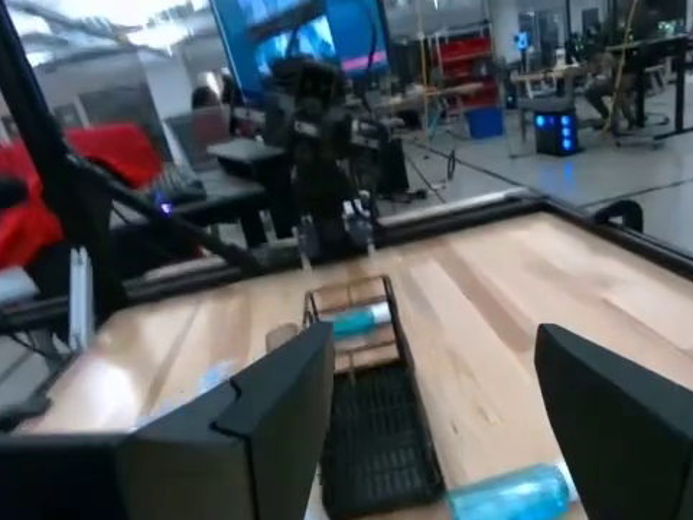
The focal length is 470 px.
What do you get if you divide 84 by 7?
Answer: Dividing 84 by 7 gives 12.
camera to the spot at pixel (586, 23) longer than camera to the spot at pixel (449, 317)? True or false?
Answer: True.
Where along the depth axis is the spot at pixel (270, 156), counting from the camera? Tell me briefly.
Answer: Around 117 centimetres.
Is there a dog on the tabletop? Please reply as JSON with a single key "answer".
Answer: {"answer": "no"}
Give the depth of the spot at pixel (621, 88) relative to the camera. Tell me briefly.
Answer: About 464 centimetres.
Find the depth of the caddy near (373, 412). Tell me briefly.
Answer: The camera is 38 centimetres from the caddy near (373, 412).
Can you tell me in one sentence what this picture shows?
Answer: A robot gripper's view of a wooden tabletop with a black basket and some bluish bottle-like items on it, in a large workshop-like room.
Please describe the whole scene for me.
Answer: Two dark gripper fingers reach in over a light wooden work surface, where a black basket holds a teal item with a white end and a clear blue bottle-like object lies nearby. Dark robotic equipment stands at the far edge of the surface. Behind it is a bright, open room with a large screen, red fabric, desks and a grey floor.
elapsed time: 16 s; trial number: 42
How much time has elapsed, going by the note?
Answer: 16 s
